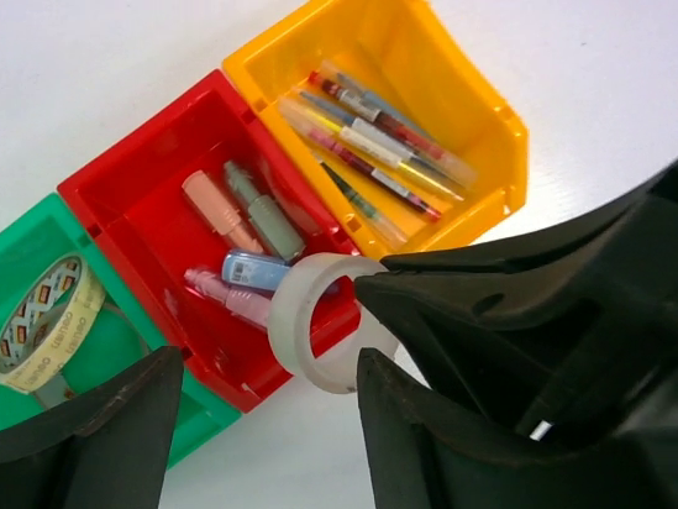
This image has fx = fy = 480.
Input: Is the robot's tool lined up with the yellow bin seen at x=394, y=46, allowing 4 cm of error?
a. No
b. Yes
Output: a
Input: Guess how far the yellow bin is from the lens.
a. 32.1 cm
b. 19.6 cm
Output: a
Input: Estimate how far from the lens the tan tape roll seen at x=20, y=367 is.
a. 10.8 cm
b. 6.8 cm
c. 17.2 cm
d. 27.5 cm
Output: d
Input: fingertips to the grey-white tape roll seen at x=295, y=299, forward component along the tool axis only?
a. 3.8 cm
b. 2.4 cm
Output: b
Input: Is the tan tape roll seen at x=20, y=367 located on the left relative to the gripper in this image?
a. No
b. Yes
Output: b
